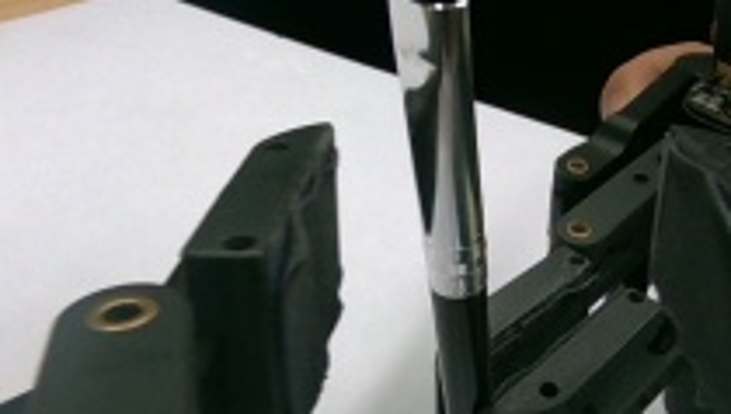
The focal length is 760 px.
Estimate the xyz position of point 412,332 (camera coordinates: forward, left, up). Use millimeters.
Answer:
(306, -20, -51)

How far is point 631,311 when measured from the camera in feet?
0.420

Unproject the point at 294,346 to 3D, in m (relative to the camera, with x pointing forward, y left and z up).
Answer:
(0.087, 0.008, -0.016)

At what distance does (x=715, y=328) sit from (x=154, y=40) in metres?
0.487

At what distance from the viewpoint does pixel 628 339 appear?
0.404 feet

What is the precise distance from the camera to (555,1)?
2.765 ft

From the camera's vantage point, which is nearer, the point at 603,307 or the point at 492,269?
the point at 603,307

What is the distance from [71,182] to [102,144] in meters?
0.041

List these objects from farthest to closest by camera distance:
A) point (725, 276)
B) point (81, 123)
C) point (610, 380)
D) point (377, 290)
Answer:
point (81, 123)
point (377, 290)
point (610, 380)
point (725, 276)

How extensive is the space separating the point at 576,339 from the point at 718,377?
1.39 inches

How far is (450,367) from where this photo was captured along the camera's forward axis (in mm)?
109

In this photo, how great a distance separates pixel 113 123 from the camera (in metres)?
0.418

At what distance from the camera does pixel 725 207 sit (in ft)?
0.285

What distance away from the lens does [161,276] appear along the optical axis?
315 mm

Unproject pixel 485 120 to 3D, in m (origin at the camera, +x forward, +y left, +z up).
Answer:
(0.497, -0.080, 0.058)

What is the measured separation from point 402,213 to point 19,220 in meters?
0.170

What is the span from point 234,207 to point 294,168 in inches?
0.44

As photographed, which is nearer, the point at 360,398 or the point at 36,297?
the point at 360,398

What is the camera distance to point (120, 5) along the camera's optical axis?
0.572 m

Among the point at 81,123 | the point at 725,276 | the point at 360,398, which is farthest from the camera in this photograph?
the point at 81,123

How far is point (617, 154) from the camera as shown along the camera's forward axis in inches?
6.54

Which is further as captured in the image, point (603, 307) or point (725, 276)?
point (603, 307)
